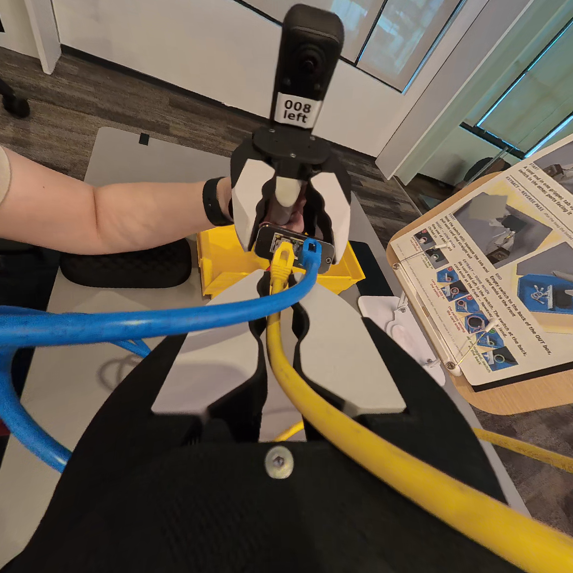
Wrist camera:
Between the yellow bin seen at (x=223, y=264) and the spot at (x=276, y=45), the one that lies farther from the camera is the spot at (x=276, y=45).
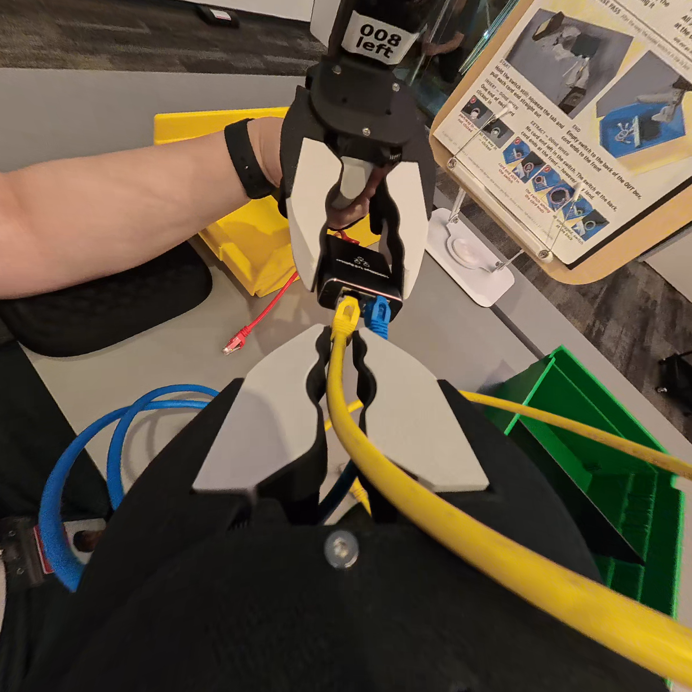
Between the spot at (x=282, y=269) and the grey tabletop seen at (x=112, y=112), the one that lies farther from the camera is the grey tabletop seen at (x=112, y=112).
